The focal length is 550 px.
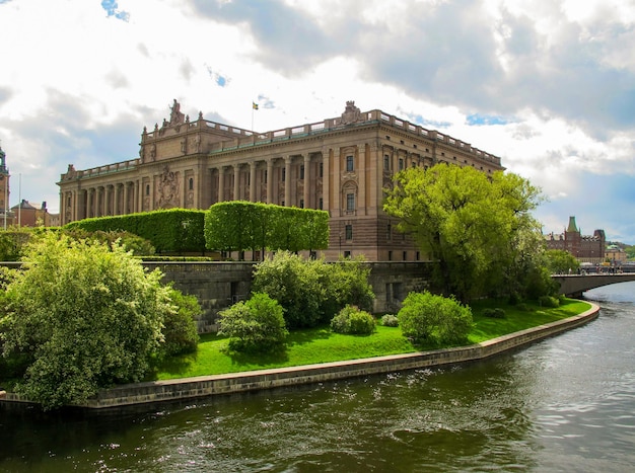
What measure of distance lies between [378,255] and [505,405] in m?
42.0

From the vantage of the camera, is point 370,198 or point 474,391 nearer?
point 474,391

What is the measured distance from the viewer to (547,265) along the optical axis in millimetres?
68188

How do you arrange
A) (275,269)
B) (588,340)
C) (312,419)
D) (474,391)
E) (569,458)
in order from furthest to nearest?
(588,340) > (275,269) > (474,391) > (312,419) > (569,458)

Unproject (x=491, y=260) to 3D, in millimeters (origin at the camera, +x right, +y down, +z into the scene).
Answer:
(16650, 2330, 52500)

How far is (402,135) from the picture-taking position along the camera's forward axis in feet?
232

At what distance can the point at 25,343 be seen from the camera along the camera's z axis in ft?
79.9

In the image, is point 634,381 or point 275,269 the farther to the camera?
point 275,269

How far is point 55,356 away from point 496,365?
2544 cm

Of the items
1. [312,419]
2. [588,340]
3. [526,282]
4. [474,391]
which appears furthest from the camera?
[526,282]

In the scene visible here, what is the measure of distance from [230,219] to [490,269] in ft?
83.0

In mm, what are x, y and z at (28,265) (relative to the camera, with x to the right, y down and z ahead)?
(-13235, 1349, 25156)

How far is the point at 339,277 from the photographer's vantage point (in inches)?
1617

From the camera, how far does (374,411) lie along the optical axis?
24438 mm

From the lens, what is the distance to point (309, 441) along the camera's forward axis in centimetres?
2075

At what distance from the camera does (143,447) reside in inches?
795

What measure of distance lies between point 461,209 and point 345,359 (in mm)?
23705

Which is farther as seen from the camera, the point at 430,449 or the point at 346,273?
the point at 346,273

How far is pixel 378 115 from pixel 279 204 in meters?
20.7

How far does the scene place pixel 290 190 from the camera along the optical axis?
77562 millimetres

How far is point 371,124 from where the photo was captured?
6650 centimetres

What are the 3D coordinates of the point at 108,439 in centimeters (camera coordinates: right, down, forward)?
(-799, 774, 2092)

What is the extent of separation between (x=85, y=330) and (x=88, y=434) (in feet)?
16.5
